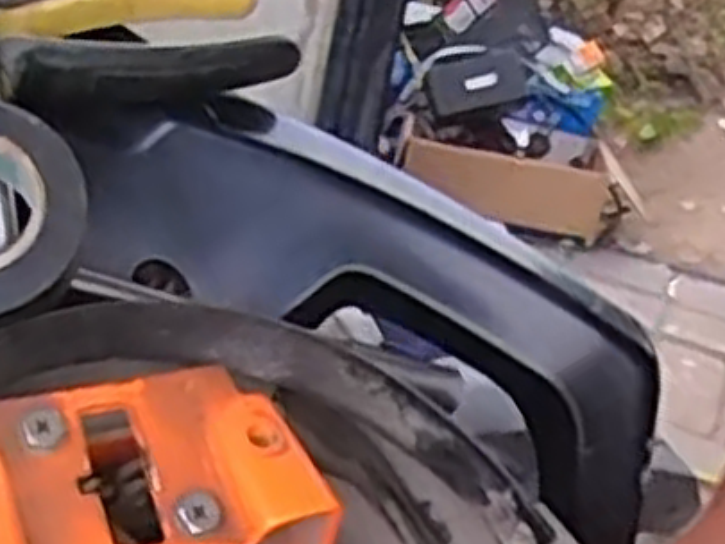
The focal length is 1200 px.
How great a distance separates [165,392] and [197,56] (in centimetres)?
10.4

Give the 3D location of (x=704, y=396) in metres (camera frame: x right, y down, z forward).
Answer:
(0.435, 0.157, 1.714)

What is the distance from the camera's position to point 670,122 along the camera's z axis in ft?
8.042

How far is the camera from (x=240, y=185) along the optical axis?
379 millimetres

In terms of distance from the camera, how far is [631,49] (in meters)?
2.616

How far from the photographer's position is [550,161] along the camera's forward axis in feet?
6.704

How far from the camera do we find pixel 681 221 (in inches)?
85.44

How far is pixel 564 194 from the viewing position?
2022mm

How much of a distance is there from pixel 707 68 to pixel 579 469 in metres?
2.389

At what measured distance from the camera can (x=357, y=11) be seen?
1.247m

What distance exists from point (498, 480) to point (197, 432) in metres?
0.076

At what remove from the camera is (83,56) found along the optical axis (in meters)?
0.340

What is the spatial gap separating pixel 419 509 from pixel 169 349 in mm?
95

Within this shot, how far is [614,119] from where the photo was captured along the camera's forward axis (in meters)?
2.400

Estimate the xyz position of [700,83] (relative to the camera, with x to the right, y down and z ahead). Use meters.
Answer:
(0.671, -0.389, 2.584)

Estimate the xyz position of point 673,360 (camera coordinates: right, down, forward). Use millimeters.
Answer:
(408, 114, 1751)
